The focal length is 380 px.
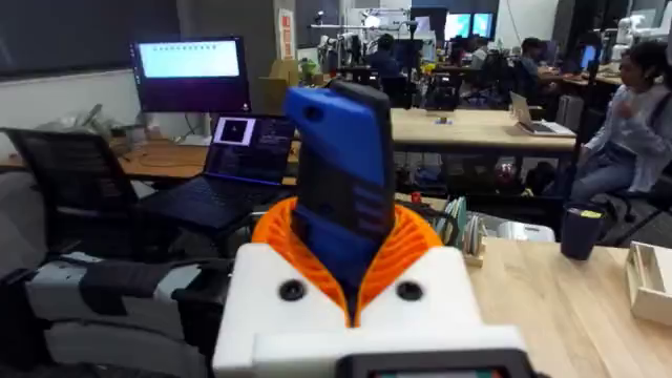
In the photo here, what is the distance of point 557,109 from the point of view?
193.28 inches

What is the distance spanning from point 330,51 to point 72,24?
3.549 meters

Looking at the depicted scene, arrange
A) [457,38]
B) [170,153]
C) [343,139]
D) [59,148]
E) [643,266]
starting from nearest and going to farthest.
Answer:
[343,139], [643,266], [59,148], [170,153], [457,38]

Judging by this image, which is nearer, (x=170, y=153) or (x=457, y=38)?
(x=170, y=153)

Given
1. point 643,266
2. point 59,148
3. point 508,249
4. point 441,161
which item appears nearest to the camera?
point 643,266

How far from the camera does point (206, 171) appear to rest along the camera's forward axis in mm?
1176

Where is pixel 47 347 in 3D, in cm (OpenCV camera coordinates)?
(-30.4, 17.1, 39.8)

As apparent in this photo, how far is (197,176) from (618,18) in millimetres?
5758

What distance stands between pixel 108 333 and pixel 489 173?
8.918 ft

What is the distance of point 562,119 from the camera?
178.90 inches

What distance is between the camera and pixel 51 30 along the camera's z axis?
2.037 metres

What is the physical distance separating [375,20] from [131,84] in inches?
145.27

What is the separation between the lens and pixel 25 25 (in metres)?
1.895

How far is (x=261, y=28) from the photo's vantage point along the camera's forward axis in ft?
10.064

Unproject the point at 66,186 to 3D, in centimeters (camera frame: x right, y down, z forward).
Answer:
(-110.0, 1.4, 153.7)

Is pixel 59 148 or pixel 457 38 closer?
pixel 59 148

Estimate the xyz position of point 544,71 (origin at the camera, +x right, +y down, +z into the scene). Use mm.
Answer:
(2695, -1473, 5083)

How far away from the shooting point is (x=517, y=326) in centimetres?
61.6

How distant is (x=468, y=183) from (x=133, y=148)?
2179mm

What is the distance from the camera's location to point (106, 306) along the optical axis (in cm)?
38.1

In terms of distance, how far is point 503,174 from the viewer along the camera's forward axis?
2.777 meters

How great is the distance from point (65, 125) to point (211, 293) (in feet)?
6.676

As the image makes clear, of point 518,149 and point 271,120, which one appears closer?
point 271,120
